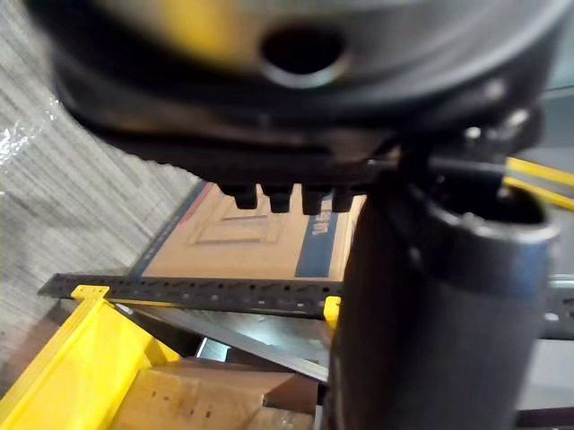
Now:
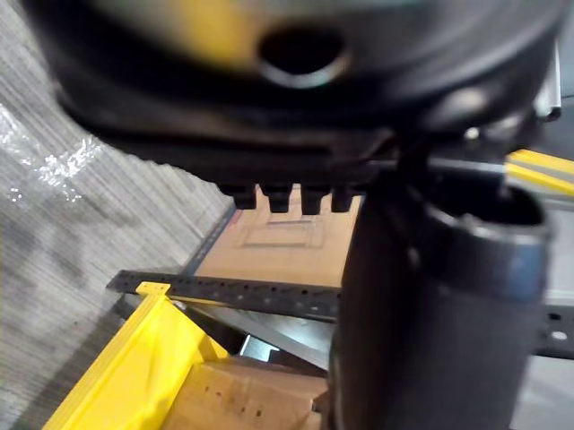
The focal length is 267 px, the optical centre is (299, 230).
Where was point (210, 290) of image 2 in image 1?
[153, 290]
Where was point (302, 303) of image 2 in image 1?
[250, 298]
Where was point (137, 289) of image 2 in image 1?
[73, 294]
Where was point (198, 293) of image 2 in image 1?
[140, 294]
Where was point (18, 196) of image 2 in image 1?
out of view
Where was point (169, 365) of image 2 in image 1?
[112, 373]
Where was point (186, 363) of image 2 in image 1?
[131, 369]
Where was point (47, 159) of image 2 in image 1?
out of view
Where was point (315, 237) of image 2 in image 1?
[270, 232]
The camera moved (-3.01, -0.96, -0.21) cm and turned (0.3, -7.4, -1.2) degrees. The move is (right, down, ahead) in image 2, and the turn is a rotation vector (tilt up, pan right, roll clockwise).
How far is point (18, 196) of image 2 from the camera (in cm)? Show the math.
Match in image 1: out of view, so can't triangulate
Estimated depth ≈ 56.3 cm
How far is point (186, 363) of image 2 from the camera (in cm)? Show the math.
Match in image 1: (131, 369)
Lens distortion: small
Without the rotation = (131, 369) rotated by (-0.3, 7.4, 1.2) degrees = (173, 358)
Disparity in x = 173 - 186 = -13 px
Pixels from centre = 173 - 299 = -126 px
Depth = (focal length · move right - pixels from centre · move ahead) / disparity = (267 · (-3.01) - (-126) · (-0.21)) / (-13) = (-803.67 - 26.46) / (-13) = -830.13 / (-13) = 63.9 cm
